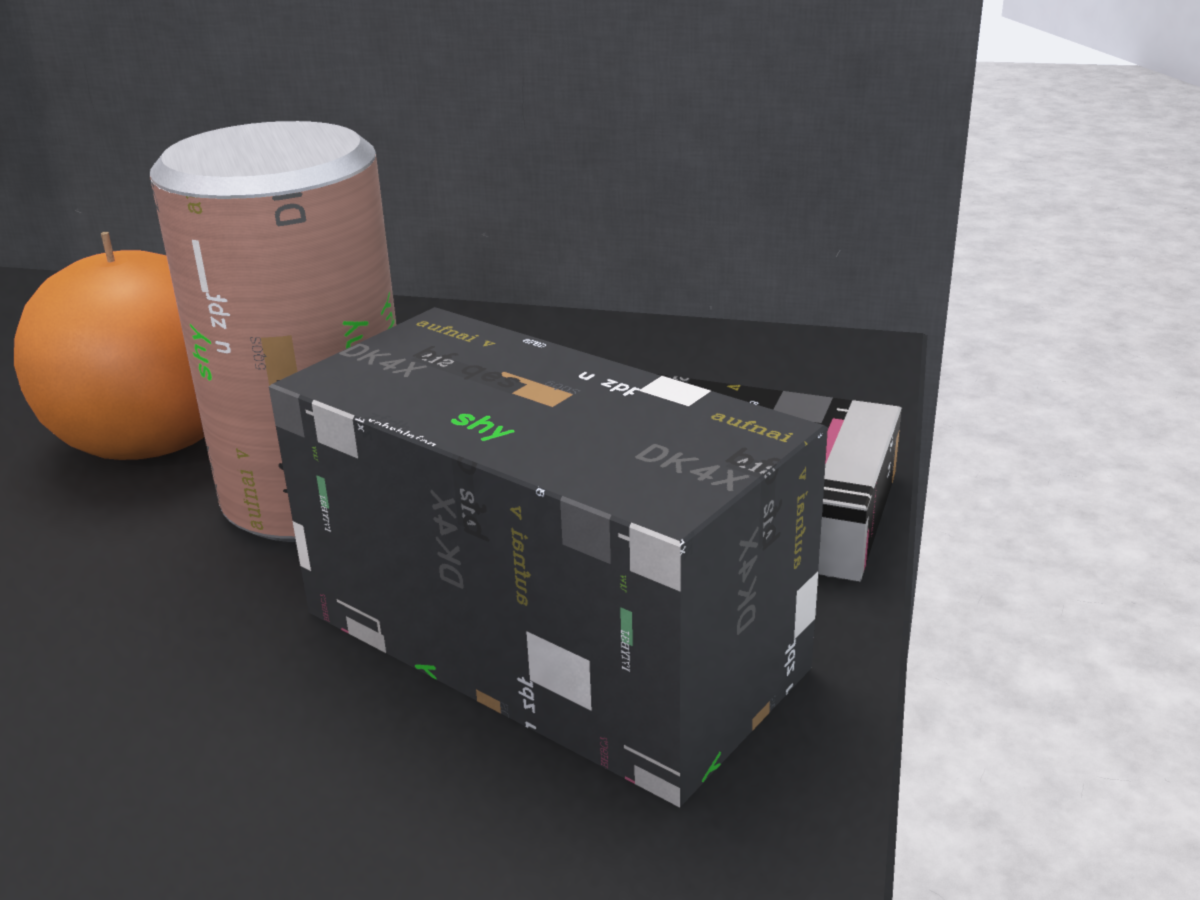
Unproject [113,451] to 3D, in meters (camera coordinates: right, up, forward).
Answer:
(-0.169, -0.001, 0.437)

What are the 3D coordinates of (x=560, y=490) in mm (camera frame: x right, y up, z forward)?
(-9, -9, 285)

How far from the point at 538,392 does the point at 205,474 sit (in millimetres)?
176

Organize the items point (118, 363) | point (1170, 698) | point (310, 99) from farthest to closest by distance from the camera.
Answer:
point (1170, 698)
point (310, 99)
point (118, 363)

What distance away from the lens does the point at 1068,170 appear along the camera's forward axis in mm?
3240

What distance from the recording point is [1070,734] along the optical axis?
143.7 cm

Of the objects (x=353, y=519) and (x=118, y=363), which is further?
(x=118, y=363)

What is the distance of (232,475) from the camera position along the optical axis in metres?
0.40

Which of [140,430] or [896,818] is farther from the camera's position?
[140,430]

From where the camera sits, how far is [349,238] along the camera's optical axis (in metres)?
0.37

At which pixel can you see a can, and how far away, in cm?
(268,283), 36.2 cm

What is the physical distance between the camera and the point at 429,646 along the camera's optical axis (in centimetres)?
34.2

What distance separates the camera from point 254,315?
366mm

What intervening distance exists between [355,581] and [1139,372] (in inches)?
84.42

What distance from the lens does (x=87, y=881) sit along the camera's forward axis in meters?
0.29

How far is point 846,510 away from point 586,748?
0.11 m

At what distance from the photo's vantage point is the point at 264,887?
28.6 centimetres

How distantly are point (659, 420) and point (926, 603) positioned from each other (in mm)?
1425
